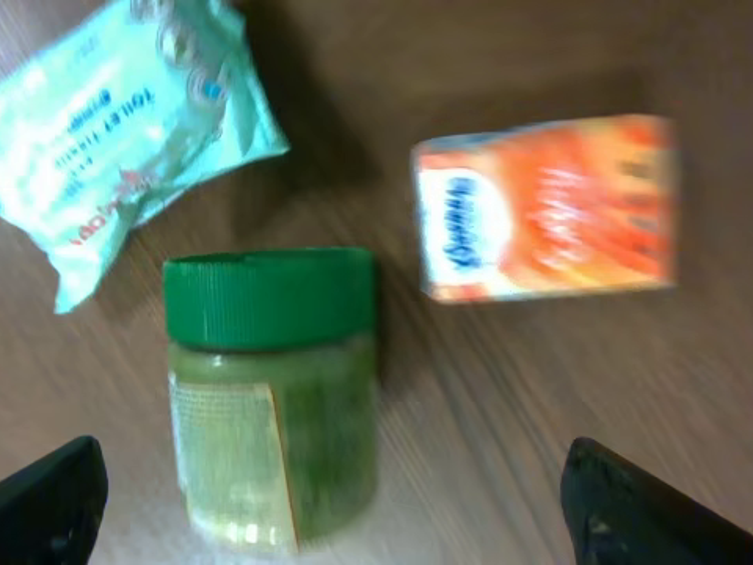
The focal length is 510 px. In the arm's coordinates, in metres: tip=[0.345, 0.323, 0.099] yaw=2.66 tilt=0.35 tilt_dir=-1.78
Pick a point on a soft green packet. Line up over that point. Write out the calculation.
Soft green packet: pixel (127, 116)
Where the gripper would land: (343, 389)
Offset right in the image ≈ -0.070 m
Offset up in the image ≈ 0.080 m
Image right, in the arm's axes = (cos(yaw), sin(yaw)) = (cos(2.66), sin(2.66)) = (-0.886, 0.463)
Image up, in the arm's axes = (-sin(yaw), cos(yaw)) = (-0.463, -0.886)
Move = offset right × image right + offset up × image up = -0.070 × (-0.886, 0.463) + 0.080 × (-0.463, -0.886) = (0.025, -0.103) m
Goal = tip + move = (0.345, 0.323) + (0.025, -0.103) = (0.370, 0.220) m
Distance to move = √(0.025² + (-0.103)²) = 0.106 m
Lined up already (within 0.02 m)? 0.106 ≥ 0.02, so no
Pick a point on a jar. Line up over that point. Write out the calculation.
Jar: pixel (270, 308)
Where the gripper would land: (343, 389)
Offset right in the image ≈ -0.018 m
Offset up in the image ≈ 0.024 m
Image right, in the arm's axes = (cos(yaw), sin(yaw)) = (cos(2.66), sin(2.66)) = (-0.886, 0.463)
Image up, in the arm's axes = (-sin(yaw), cos(yaw)) = (-0.463, -0.886)
Move = offset right × image right + offset up × image up = -0.018 × (-0.886, 0.463) + 0.024 × (-0.463, -0.886) = (0.005, -0.030) m
Goal = tip + move = (0.345, 0.323) + (0.005, -0.030) = (0.350, 0.293) m
Distance to move = √(0.005² + (-0.030)²) = 0.030 m
Lined up already (within 0.02 m)? 0.030 ≥ 0.02, so no
